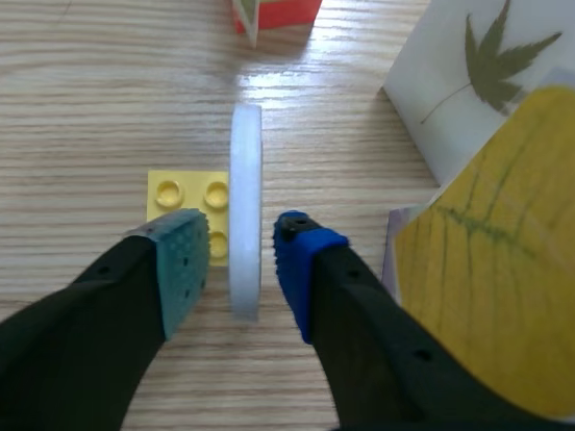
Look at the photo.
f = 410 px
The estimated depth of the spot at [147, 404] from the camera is 15 cm.
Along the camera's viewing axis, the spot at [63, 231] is 15 cm out.
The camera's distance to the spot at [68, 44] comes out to 15 cm.
